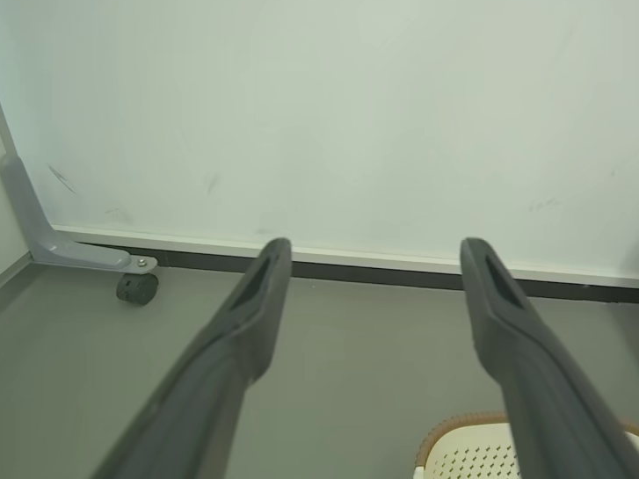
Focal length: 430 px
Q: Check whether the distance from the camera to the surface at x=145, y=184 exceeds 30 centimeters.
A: Yes
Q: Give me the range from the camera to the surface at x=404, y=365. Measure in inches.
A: It's about 26.2 inches away.
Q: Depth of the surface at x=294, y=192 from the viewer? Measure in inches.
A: Somewhere near 28.5 inches.
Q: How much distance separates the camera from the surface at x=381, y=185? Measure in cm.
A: About 70.0 centimeters from the camera.
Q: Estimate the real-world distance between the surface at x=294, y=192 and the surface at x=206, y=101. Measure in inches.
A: Around 7.5 inches.
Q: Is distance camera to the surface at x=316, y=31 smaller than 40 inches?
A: Yes
